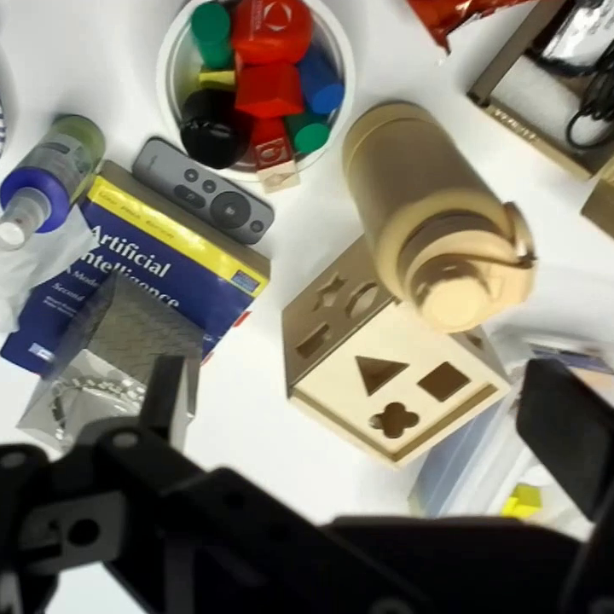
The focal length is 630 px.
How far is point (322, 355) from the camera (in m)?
0.543
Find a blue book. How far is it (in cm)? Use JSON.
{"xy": [185, 263], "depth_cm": 58.5}
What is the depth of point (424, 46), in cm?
51.2
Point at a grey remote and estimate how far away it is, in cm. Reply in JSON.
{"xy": [205, 194], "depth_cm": 58.4}
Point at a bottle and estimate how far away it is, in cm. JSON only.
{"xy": [49, 180], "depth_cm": 44.4}
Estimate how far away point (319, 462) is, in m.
0.790
